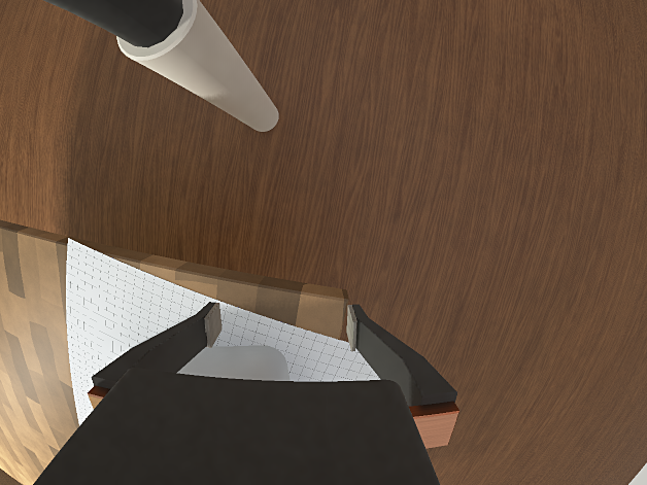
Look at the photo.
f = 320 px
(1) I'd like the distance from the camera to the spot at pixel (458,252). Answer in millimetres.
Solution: Roughly 946 millimetres.
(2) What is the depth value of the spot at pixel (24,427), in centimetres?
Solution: Around 37.0 centimetres.
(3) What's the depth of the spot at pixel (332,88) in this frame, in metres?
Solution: It's roughly 0.828 metres from the lens.
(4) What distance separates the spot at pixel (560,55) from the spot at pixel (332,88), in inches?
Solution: Around 35.1 inches.
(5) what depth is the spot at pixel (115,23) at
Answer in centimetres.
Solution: That's 16.0 centimetres.
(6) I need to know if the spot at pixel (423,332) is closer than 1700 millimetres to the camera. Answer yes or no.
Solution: Yes
